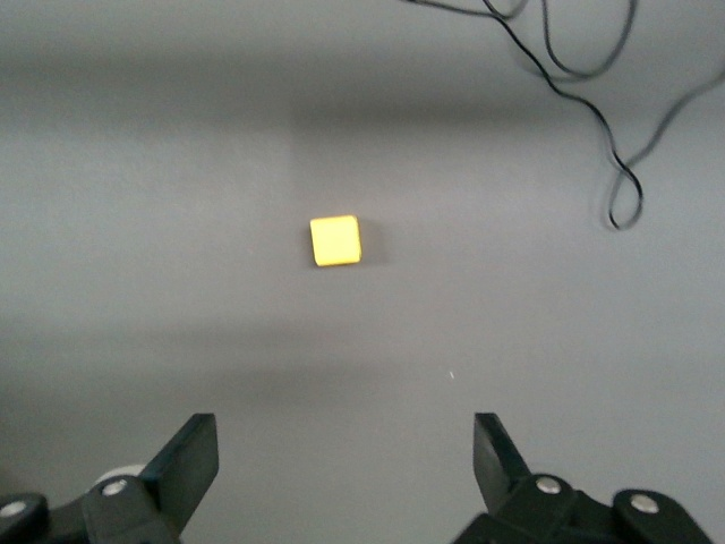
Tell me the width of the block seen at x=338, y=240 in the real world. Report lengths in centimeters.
Looks like 5.5 cm.

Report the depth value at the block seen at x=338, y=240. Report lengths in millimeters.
496 mm from the camera.

